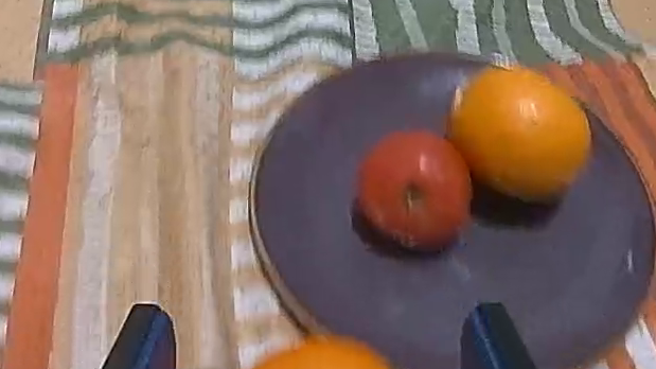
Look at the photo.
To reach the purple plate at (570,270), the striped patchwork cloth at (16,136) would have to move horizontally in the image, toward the right.
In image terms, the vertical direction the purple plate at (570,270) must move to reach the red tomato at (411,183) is up.
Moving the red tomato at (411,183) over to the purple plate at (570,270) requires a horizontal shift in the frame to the right.
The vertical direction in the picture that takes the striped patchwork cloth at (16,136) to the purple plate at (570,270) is down.
